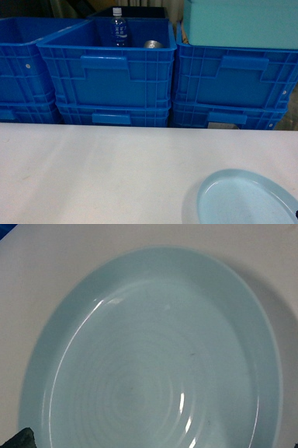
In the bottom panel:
The distance between the camera and the tray at <153, 386> comes out to 0.18 meters.
The 3D distance between the spot at <145, 338> and the tray at <153, 386> comes to 0.03 meters.
Relative to the camera, the spot at <66, 346> sits at a depth of 0.24 meters.
A string stretched from the spot at <66, 346> to the spot at <269, 277> would measure 0.15 meters.
From the viewpoint, the spot at <79, 337> is farther than the spot at <145, 338> by approximately 0.03 meters.
The camera depth at the spot at <269, 277> is 0.17 meters.
The camera depth at the spot at <23, 285> is 0.32 meters.
The spot at <11, 248> is at a depth of 0.36 meters.
